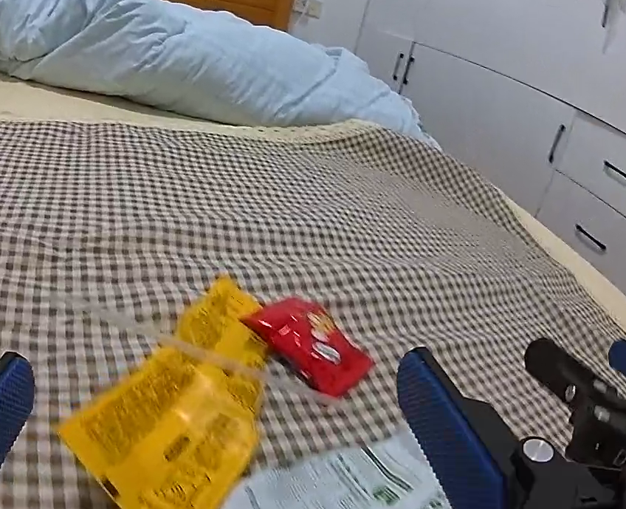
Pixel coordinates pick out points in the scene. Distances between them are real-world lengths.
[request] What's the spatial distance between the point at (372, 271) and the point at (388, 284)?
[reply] 2.1 cm
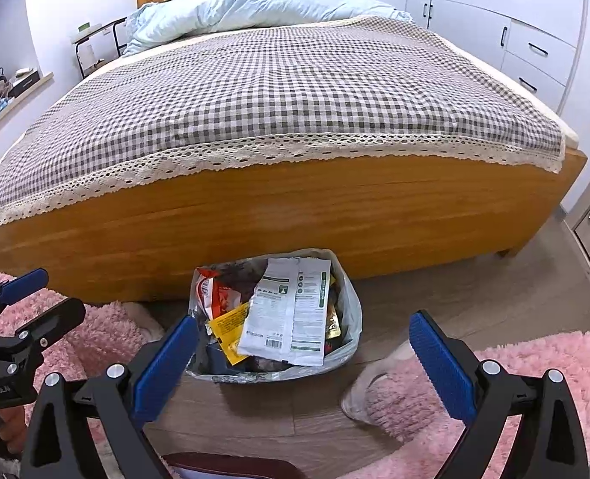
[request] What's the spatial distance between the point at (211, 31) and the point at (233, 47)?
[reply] 67.5 cm
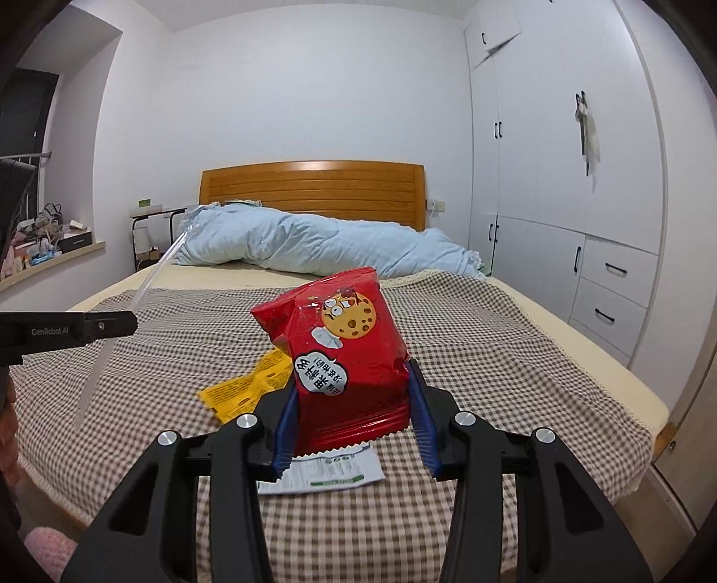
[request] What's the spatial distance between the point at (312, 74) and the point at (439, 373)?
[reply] 231.6 cm
